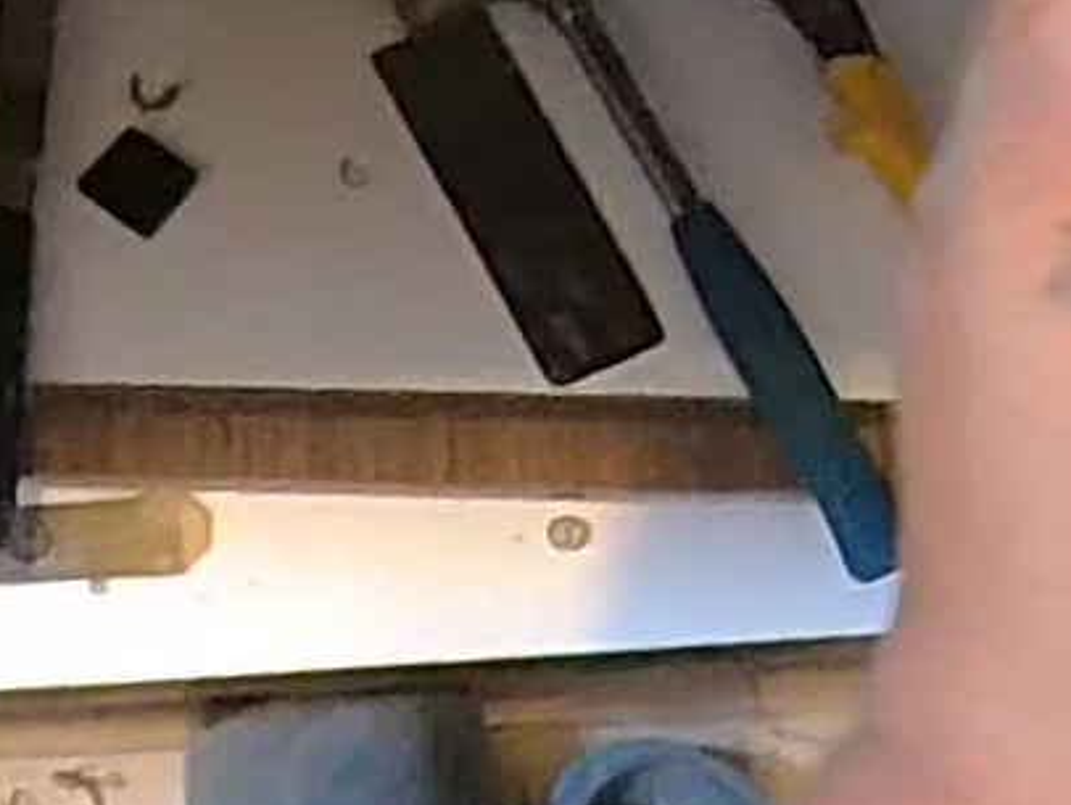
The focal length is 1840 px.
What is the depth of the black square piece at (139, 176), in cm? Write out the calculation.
Endpoints: (100, 152), (177, 212)
True size ≈ 3.1 cm
Size in the image = √((177 − 100)² + (212 − 152)²) = 98 px
Depth = focal length × true size / size in the image = 1840 × 3.1 / 98 = 58.2 cm
